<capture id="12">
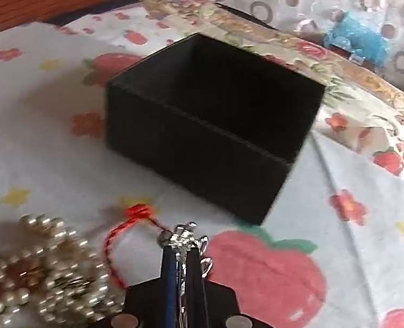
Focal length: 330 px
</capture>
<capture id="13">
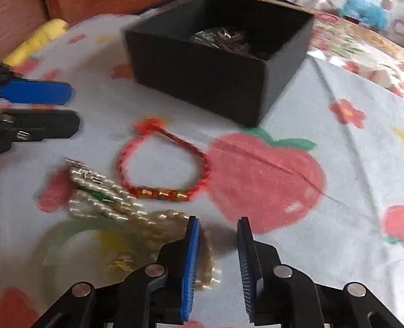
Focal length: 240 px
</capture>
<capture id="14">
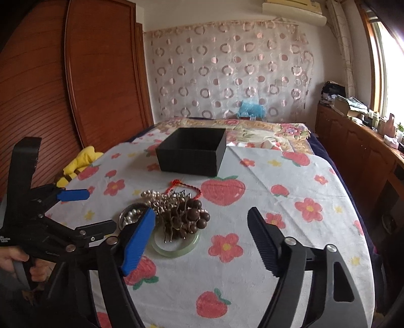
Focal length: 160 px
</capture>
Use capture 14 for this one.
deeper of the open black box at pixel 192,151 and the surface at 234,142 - the surface at 234,142
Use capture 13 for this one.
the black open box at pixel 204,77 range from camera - 15.9 cm
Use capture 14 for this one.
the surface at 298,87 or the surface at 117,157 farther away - the surface at 298,87
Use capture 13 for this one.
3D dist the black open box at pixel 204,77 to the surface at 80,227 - 12.8 cm
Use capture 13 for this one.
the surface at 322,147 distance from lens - 15.8 cm
